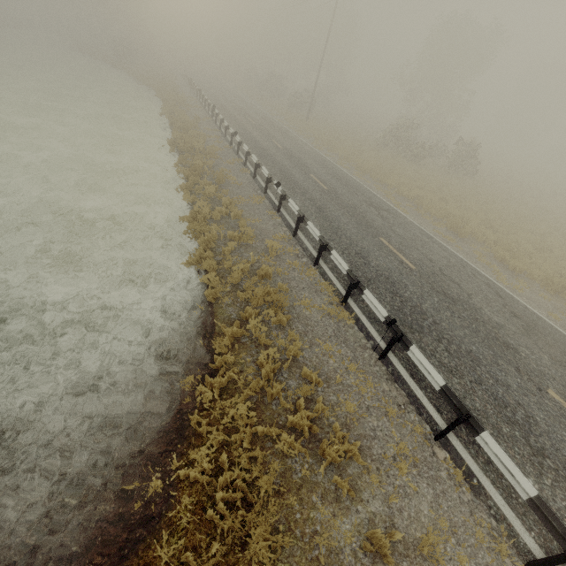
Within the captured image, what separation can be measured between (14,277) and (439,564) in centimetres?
1115

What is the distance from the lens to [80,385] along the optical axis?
18.7 ft

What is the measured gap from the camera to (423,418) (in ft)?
20.3

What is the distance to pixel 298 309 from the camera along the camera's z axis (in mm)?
8172

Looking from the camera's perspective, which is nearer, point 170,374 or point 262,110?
point 170,374

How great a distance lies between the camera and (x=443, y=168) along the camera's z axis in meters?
26.7

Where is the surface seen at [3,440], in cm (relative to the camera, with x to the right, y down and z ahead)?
(-468, 265, 475)

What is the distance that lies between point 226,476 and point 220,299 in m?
4.47

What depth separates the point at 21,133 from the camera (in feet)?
51.1

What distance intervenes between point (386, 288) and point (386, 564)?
22.5ft

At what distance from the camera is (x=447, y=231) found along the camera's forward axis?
15430 mm

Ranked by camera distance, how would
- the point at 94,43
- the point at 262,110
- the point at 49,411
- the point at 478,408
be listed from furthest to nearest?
the point at 94,43, the point at 262,110, the point at 478,408, the point at 49,411

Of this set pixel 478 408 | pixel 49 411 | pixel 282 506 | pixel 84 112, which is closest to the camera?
pixel 282 506

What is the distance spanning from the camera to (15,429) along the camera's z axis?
193 inches

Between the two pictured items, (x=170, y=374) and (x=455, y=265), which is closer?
(x=170, y=374)

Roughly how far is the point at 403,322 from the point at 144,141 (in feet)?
63.3

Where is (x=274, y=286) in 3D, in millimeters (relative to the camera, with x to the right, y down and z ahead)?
(-260, 96, 8773)

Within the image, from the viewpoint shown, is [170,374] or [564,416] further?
[564,416]

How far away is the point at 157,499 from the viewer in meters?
4.44

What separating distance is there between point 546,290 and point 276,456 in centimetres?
1386
